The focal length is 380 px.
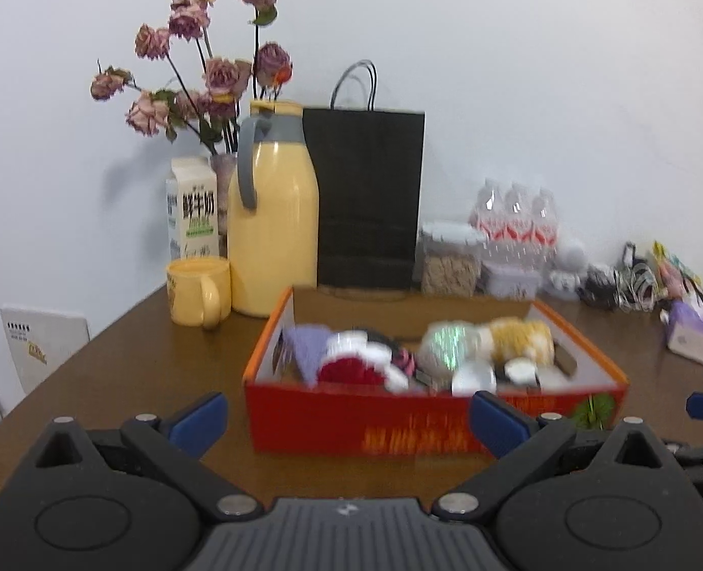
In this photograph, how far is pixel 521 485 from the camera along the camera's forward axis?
0.064 meters

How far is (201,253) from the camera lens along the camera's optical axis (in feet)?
2.011

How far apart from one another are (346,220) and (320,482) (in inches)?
18.88

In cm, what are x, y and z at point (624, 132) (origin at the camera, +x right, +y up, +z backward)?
(65.4, 37.5, -68.2)

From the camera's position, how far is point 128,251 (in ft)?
2.573

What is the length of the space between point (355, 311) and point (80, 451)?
16.53 inches

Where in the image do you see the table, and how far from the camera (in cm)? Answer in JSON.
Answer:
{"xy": [148, 367], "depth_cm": 38.5}

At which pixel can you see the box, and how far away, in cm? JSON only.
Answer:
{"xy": [433, 426], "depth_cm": 26.5}

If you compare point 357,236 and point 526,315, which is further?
point 357,236

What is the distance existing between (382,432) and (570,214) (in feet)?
2.392

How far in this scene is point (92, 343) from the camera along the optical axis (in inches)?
16.59

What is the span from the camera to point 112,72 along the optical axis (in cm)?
49.9

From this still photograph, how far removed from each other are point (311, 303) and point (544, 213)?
1.807 feet

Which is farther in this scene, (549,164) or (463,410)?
(549,164)

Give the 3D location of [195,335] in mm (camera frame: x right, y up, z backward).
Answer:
(-209, -66, -475)

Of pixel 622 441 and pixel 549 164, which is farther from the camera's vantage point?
pixel 549 164

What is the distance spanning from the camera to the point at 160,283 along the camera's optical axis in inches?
31.70

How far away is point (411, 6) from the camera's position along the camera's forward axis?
2.049 feet

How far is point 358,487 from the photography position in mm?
251
